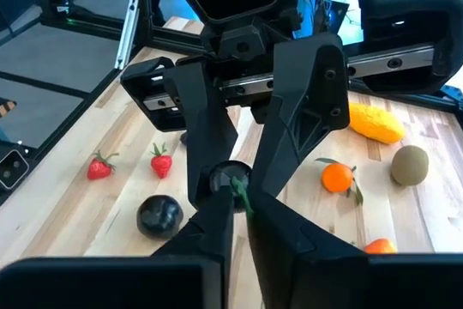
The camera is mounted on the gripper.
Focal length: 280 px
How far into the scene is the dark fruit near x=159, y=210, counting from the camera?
341 mm

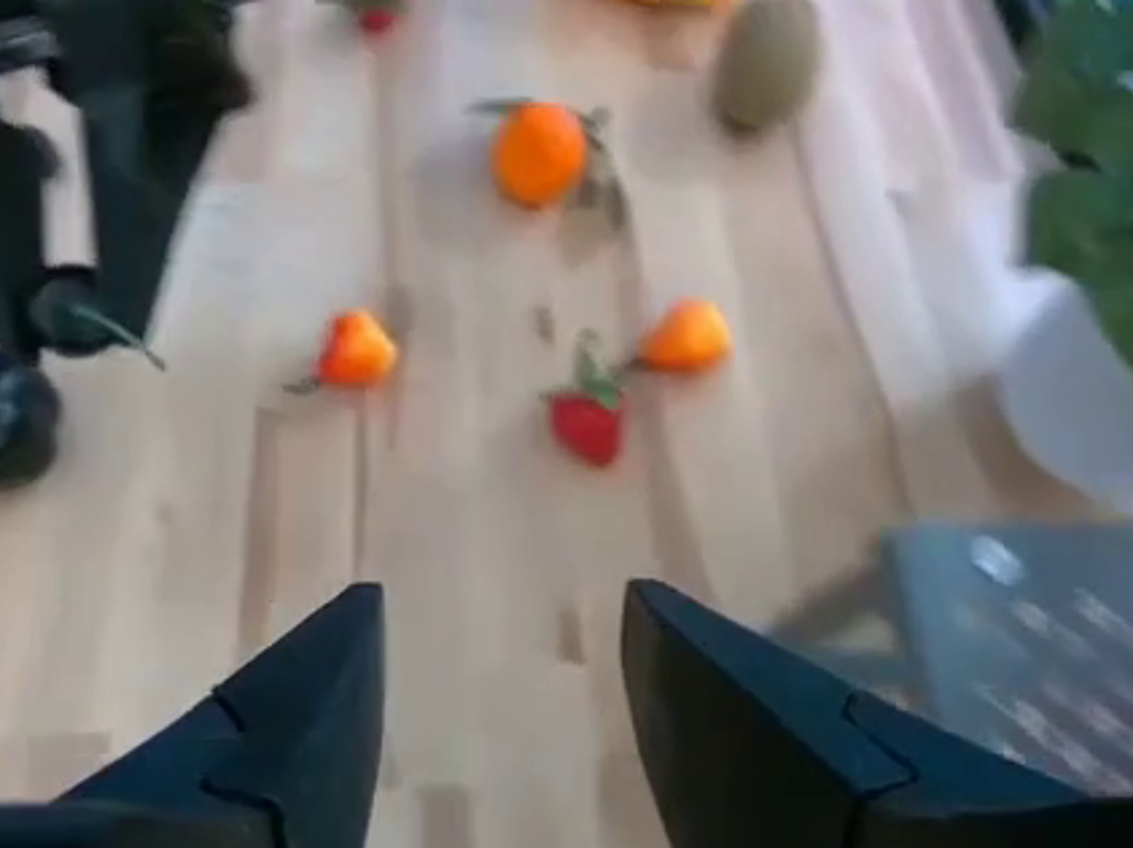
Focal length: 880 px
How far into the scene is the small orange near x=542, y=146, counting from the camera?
402 mm

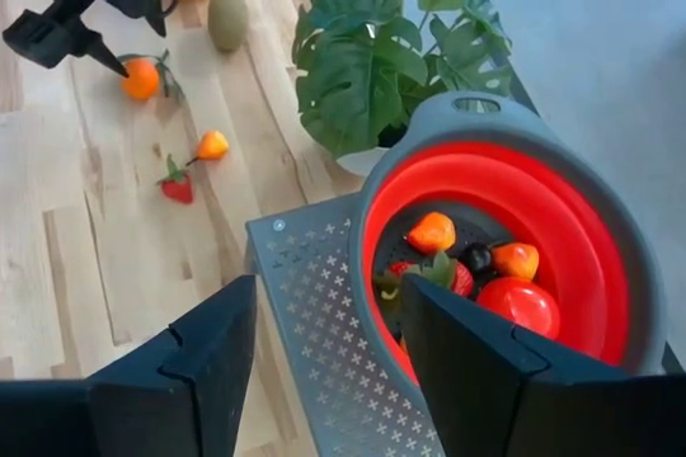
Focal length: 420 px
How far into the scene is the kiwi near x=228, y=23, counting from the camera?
495 mm

